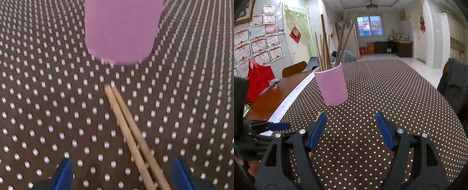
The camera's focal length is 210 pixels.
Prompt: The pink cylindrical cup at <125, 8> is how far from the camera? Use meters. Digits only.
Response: 0.185

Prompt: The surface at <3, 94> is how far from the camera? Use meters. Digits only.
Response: 0.192

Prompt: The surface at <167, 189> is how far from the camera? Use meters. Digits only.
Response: 0.148

